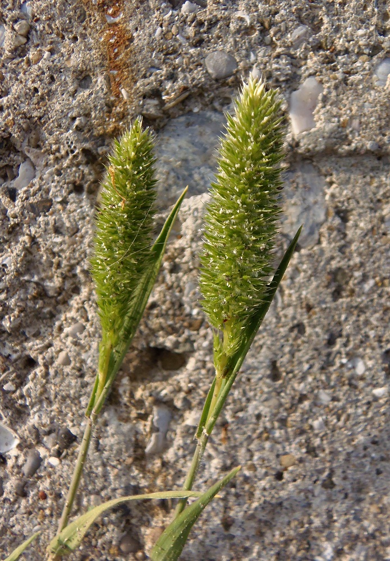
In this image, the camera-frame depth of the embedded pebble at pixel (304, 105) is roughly 3.4 in.
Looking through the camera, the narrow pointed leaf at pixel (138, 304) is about 3.3 in away.
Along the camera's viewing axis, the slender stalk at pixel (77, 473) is 3.2 in out.
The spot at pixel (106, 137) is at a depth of 3.5 in.
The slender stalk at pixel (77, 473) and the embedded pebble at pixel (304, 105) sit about 2.6 in from each other.
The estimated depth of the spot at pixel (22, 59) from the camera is 3.6 in.
